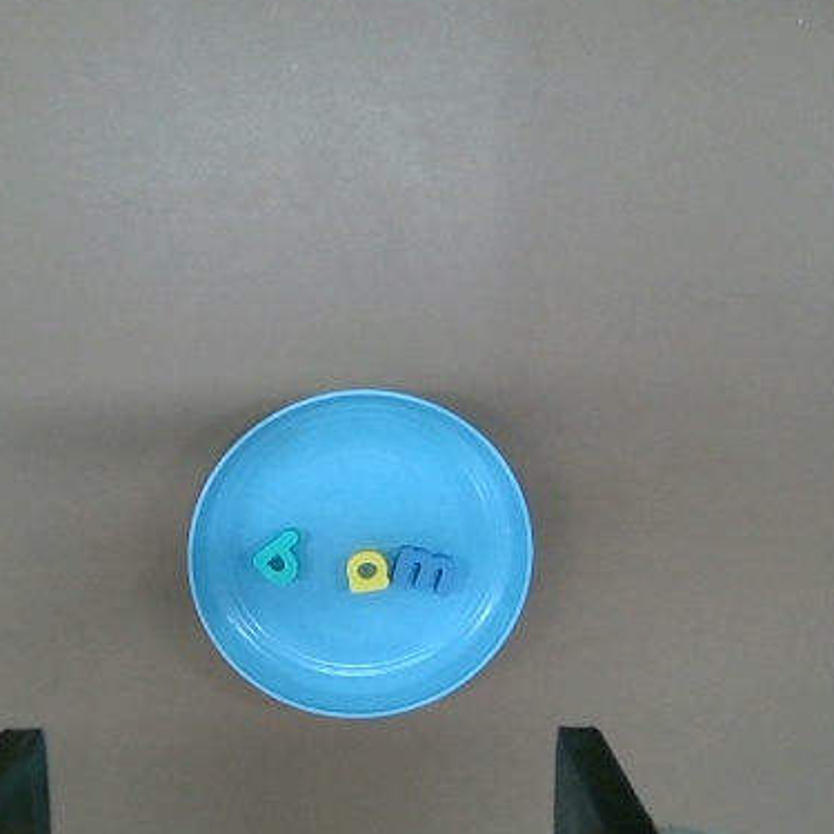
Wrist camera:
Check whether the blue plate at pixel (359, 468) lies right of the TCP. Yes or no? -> yes
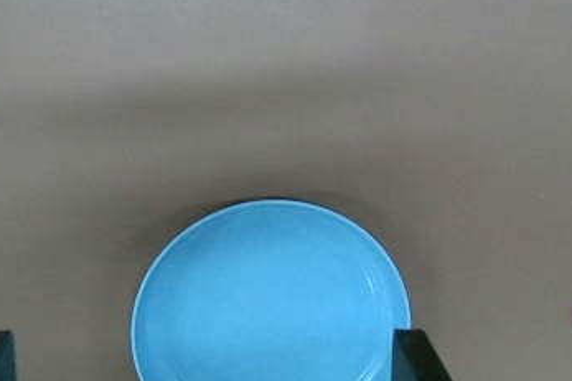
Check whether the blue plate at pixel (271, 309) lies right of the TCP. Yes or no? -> yes
